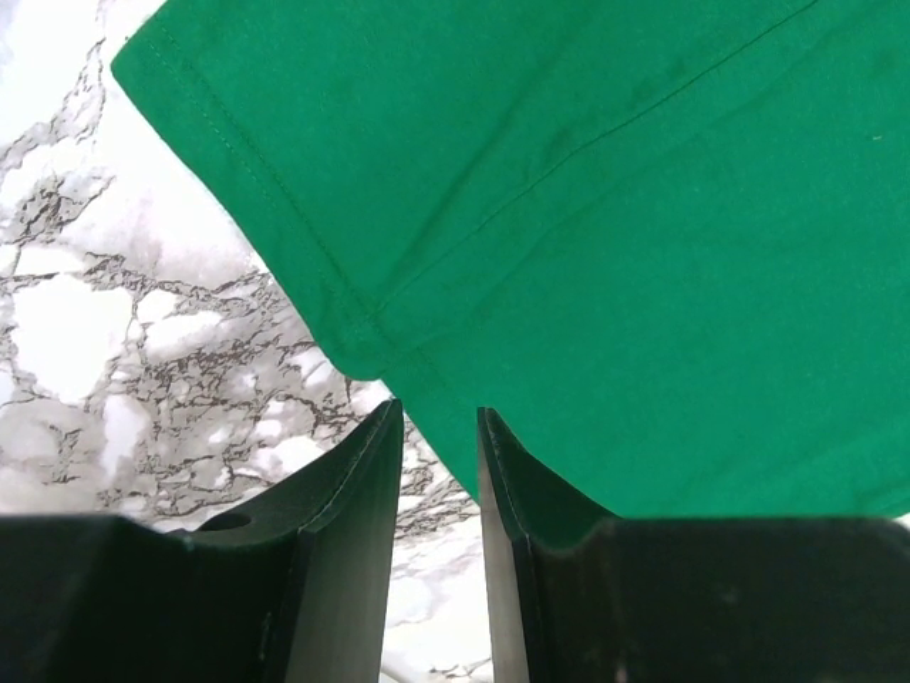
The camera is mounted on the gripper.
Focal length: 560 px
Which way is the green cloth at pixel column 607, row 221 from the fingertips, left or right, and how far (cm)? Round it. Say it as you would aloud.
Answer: right by six centimetres
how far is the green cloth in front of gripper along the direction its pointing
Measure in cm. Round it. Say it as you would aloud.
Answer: eight centimetres
